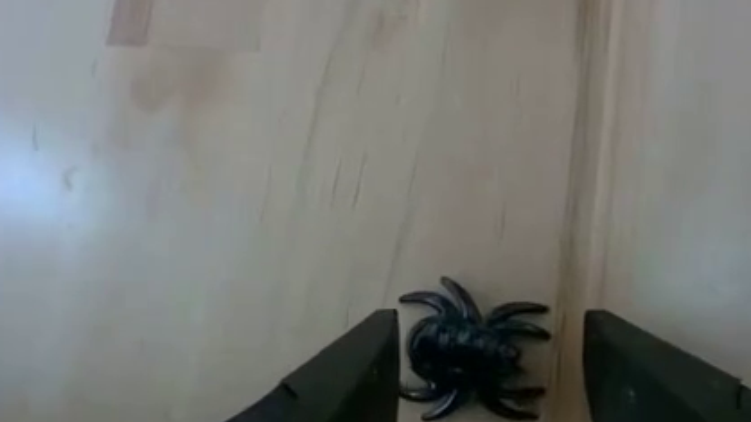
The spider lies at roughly 111 mm from the camera.
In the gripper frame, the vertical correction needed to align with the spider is 4 mm down.
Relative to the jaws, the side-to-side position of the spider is 5 mm left.
